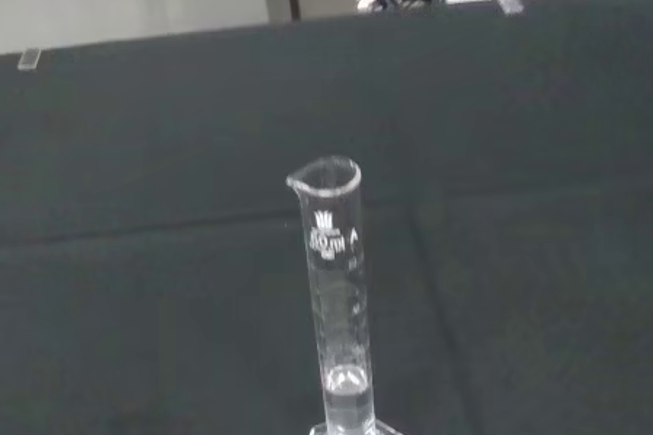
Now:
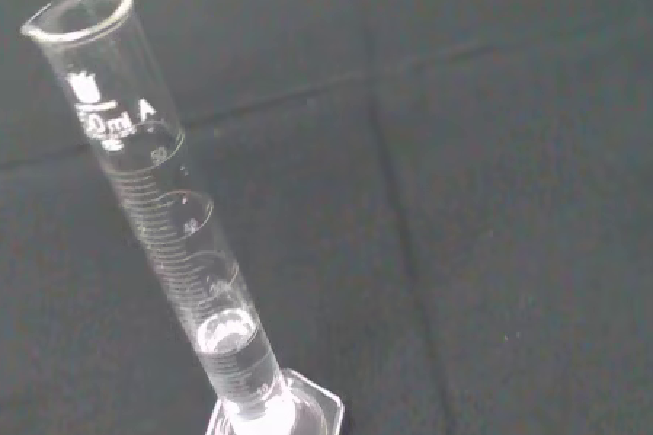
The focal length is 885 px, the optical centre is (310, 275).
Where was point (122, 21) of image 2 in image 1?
[355, 186]
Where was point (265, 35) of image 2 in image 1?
[319, 149]
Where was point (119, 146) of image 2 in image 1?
[332, 256]
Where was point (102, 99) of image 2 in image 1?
[332, 228]
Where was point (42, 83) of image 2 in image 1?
[132, 165]
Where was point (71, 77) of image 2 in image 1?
[318, 214]
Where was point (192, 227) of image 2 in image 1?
[356, 309]
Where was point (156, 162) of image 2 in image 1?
[350, 267]
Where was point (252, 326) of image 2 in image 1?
[364, 378]
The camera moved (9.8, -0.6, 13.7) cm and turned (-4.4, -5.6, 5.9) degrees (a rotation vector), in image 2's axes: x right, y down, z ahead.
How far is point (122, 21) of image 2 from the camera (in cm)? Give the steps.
In image 1: (355, 186)
Lens distortion: small
Without the rotation = (355, 186) rotated by (4.4, 5.6, -5.9) degrees = (430, 107)
Parallax in x = 430 - 122 = 308 px
Pixels from centre = 430 - 310 = 120 px
Depth = (focal length · move right - pixels from centre · move ahead) / parallax = (885 · 9.8 - 120 · 13.7) / 308 = (8673 - 1644) / 308 = 7029 / 308 = 22.8 cm
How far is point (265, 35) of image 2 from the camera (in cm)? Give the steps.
In image 1: (319, 149)
Lens distortion: small
Without the rotation = (319, 149) rotated by (4.4, 5.6, -5.9) degrees = (390, 73)
Parallax in x = 390 - 265 = 125 px
Pixels from centre = 390 - 310 = 80 px
Depth = (focal length · move right - pixels from centre · move ahead) / parallax = (885 · 9.8 - 80 · 13.7) / 125 = (8673 - 1096) / 125 = 7577 / 125 = 60.6 cm
